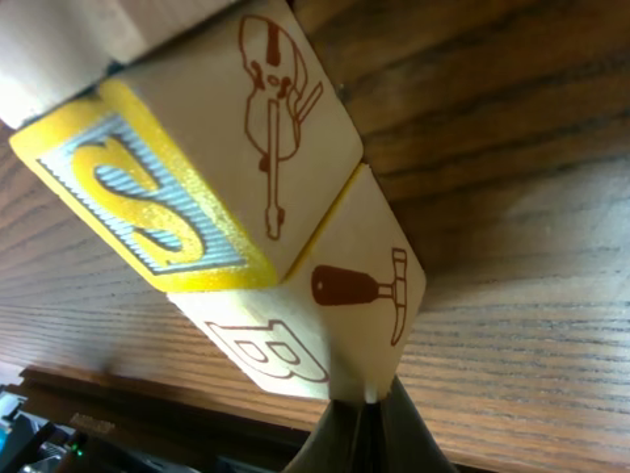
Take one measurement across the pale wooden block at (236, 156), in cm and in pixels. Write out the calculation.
Physical size ≈ 4.0 cm
Endpoints: (99, 233), (337, 100)
Size in the image = √((337 - 99)² + (233 - 100)²) = 273 px
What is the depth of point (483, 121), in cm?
6.4
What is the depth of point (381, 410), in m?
0.072
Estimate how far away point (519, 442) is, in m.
0.128
